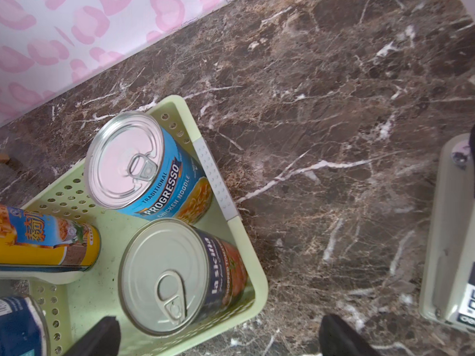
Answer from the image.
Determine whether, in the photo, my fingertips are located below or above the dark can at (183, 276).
Below.
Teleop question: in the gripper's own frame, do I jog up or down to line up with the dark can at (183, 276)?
Down.
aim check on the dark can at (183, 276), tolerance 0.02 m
No.
